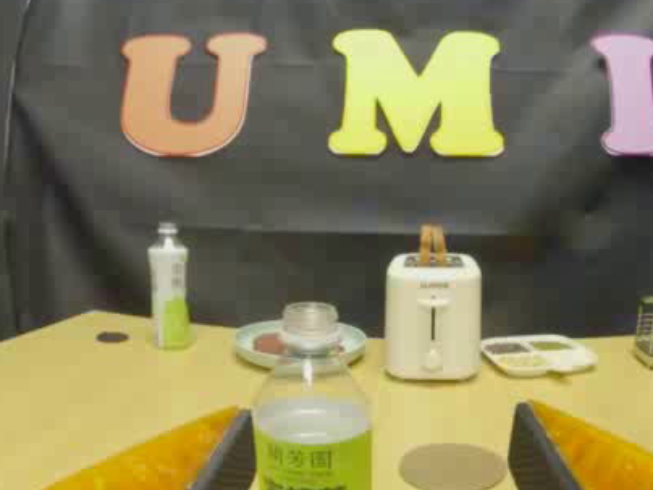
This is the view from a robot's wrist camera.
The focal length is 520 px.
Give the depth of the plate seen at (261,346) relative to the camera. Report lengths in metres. about 0.737 metres
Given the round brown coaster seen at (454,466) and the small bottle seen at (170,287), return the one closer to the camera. the round brown coaster
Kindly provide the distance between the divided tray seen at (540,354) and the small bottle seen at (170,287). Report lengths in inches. about 21.2 inches
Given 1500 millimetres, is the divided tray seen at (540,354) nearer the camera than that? yep
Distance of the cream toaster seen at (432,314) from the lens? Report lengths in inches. about 25.2 inches
